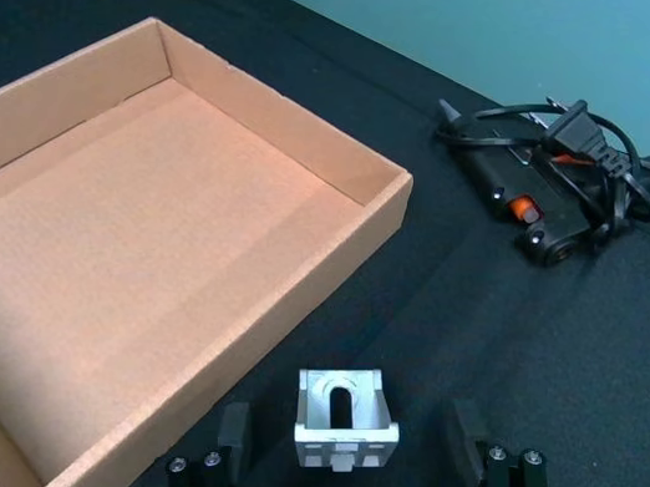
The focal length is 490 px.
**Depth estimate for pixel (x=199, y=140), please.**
It's 30.1 centimeters away.

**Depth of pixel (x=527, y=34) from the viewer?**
60.2 centimeters or so.

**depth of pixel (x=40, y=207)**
Roughly 26.4 centimeters.

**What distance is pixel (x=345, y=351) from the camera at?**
Roughly 22.5 centimeters.

